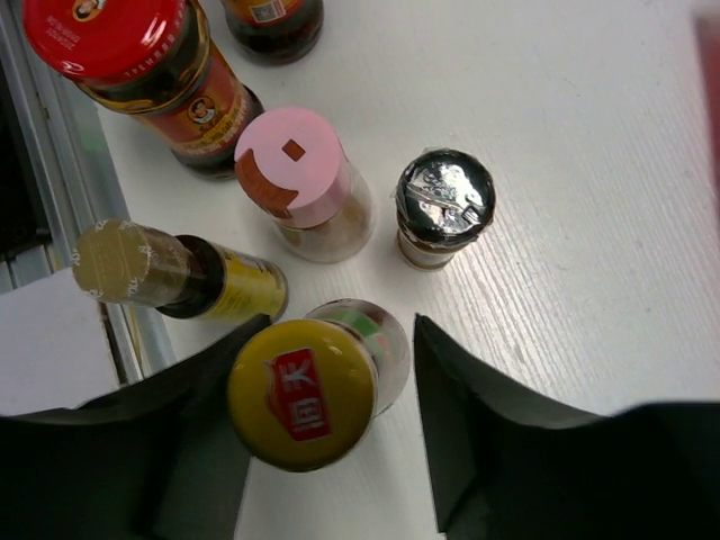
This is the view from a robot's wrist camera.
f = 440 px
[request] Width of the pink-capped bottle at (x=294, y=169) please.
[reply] 4.1 cm
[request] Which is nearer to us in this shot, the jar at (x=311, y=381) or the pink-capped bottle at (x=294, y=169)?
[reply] The jar
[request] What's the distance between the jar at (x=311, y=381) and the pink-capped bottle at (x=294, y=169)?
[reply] 11.4 cm
